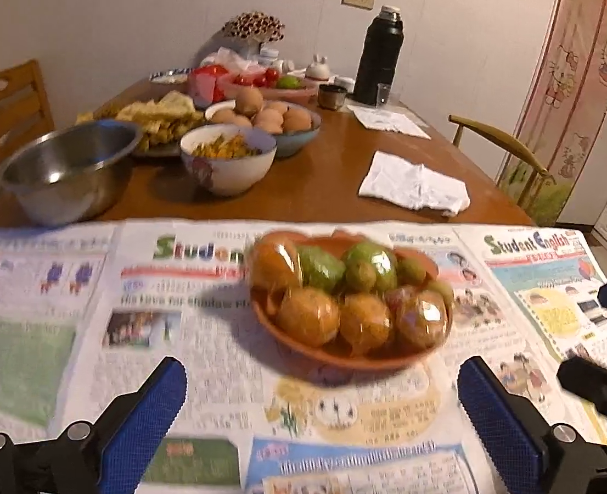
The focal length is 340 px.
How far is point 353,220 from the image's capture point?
1.242 ft

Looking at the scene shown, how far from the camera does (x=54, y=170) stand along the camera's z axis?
1.151ft

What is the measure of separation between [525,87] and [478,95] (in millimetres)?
325

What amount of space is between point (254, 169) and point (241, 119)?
0.512ft

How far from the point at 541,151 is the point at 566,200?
0.61 metres

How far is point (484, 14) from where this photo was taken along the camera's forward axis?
1036mm

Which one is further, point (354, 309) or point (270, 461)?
point (354, 309)

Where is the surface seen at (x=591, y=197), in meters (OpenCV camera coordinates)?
(2.298, -0.450, 1.969)

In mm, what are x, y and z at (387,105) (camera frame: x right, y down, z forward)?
(209, -363, 793)

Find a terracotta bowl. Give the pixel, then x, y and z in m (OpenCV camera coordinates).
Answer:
(348,362), at (0.028, 0.071, 0.199)

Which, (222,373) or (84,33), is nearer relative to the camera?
(222,373)

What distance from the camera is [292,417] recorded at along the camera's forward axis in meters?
0.19

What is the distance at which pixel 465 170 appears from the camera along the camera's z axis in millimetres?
593

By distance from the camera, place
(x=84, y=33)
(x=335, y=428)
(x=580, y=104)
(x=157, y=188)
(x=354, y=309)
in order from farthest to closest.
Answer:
(x=580, y=104) → (x=84, y=33) → (x=157, y=188) → (x=354, y=309) → (x=335, y=428)

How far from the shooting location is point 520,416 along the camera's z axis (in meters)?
0.07

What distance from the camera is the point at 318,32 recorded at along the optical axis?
3.367ft

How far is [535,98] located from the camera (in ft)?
4.42

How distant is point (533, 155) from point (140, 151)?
1.24 metres
